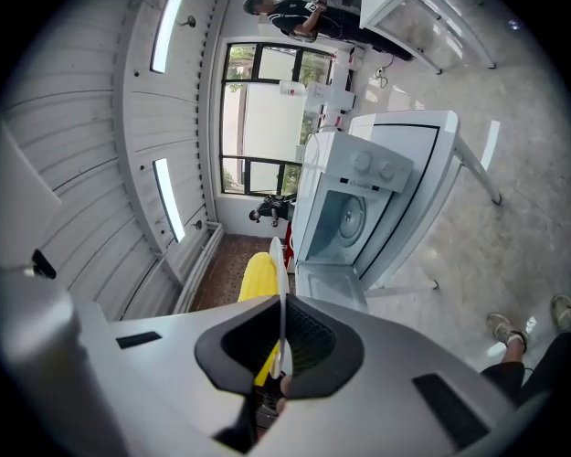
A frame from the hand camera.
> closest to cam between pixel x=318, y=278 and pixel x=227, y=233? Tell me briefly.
Depth-wise, of pixel x=318, y=278 and pixel x=227, y=233, the nearer is pixel x=318, y=278.
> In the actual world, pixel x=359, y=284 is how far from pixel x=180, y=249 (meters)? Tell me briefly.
The actual distance between pixel x=359, y=284 and pixel x=180, y=249 is close to 3.12m.
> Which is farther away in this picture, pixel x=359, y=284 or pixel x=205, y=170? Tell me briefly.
Ranking pixel x=359, y=284 and pixel x=205, y=170 by depth, the farther comes out as pixel x=205, y=170.
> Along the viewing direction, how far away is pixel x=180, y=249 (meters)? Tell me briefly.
Pixel x=180, y=249 is at a depth of 2.41m.
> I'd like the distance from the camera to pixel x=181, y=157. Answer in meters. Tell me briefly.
From where the picture was taken, pixel x=181, y=157 is about 2.01m away.
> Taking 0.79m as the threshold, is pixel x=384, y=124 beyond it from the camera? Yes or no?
No
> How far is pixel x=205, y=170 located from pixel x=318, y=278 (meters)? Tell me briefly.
In the real scene, pixel x=205, y=170 and pixel x=318, y=278 are separated by 3.42m, point to point.
